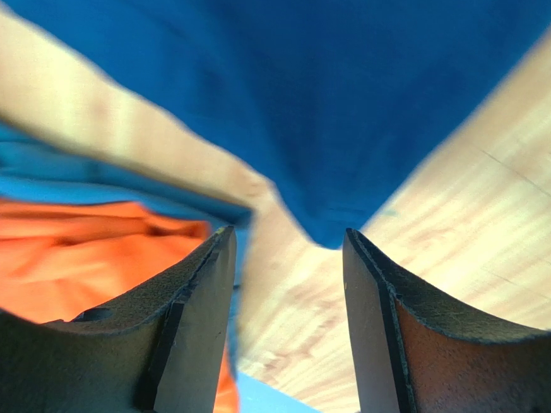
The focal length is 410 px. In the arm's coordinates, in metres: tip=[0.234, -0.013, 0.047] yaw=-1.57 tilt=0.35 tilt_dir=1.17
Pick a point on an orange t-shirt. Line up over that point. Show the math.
Orange t-shirt: at (40, 260)
Going straight down, the gripper lands at: (317, 180)
Error right in the picture: about -0.131 m
Error up in the picture: about -0.054 m
Picture right, in the arm's axes = (cos(yaw), sin(yaw)) = (cos(-1.57), sin(-1.57)) = (0.001, -1.000)
Picture up, in the arm's axes = (-sin(yaw), cos(yaw)) = (1.000, 0.001)
Move = error right * picture right + error up * picture up = -0.131 * (0.001, -1.000) + (-0.054) * (1.000, 0.001) = (-0.054, 0.131) m
New position = tip + move = (0.234, -0.013) + (-0.054, 0.131) = (0.180, 0.118) m
Length of the move = sqrt((-0.054)^2 + 0.131^2) = 0.142 m
Already lined up (within 0.02 m)? 0.142 >= 0.02, so no
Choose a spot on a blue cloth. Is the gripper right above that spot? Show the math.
Blue cloth: at (324, 60)
Going straight down, the gripper lands at: (317, 180)
Error right in the picture: about -0.001 m
Error up in the picture: about 0.052 m
Picture right, in the arm's axes = (cos(yaw), sin(yaw)) = (cos(-1.57), sin(-1.57)) = (0.001, -1.000)
Picture up, in the arm's axes = (-sin(yaw), cos(yaw)) = (1.000, 0.001)
Move = error right * picture right + error up * picture up = -0.001 * (0.001, -1.000) + 0.052 * (1.000, 0.001) = (0.052, 0.001) m
New position = tip + move = (0.234, -0.013) + (0.052, 0.001) = (0.286, -0.012) m
Length of the move = sqrt(0.052^2 + 0.001^2) = 0.052 m
Lined up (within 0.02 m)? 0.052 >= 0.02, so no
